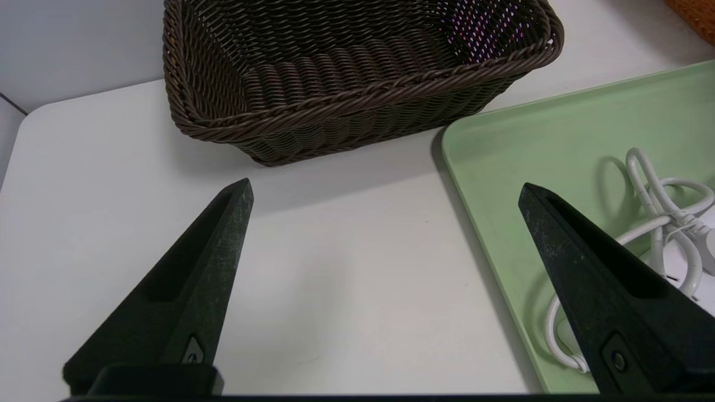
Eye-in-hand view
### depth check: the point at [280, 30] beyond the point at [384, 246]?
yes

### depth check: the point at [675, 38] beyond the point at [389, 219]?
yes

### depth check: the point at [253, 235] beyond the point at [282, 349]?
yes

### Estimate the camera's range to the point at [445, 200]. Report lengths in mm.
roughly 317 millimeters

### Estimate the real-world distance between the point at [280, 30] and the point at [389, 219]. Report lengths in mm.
roughly 236 millimeters

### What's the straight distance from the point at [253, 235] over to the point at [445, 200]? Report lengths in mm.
roughly 171 millimeters

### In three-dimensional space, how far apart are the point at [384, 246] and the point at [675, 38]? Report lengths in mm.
roughly 407 millimeters

